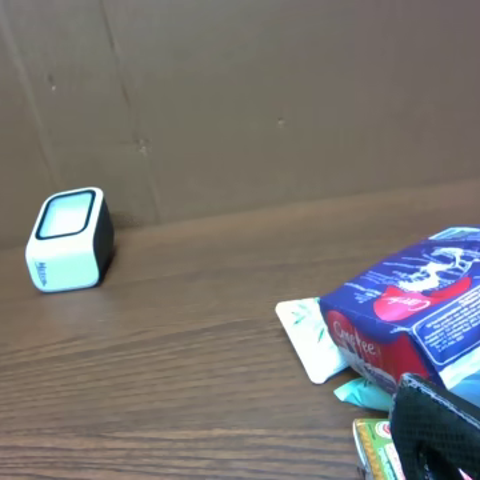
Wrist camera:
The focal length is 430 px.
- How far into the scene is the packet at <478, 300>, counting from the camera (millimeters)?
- 199 mm
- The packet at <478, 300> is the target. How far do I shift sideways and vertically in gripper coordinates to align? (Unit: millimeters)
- right: 138 mm, down: 38 mm
